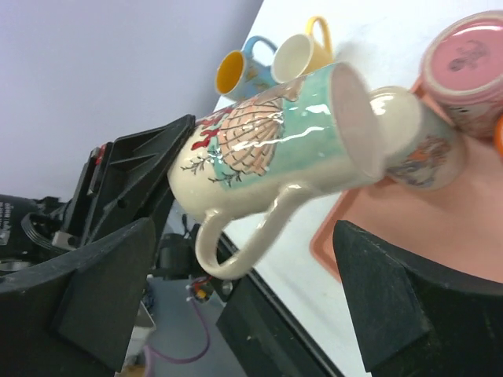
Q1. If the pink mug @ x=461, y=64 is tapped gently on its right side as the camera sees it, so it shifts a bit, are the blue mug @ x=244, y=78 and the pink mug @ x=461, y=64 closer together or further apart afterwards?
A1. Closer together

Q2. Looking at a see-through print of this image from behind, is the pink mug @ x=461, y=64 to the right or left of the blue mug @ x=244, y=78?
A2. Left

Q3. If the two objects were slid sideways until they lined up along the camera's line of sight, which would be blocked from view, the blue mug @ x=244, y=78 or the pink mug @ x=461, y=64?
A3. The blue mug

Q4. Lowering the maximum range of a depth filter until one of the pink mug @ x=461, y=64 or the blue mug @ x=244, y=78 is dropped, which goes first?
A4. The blue mug

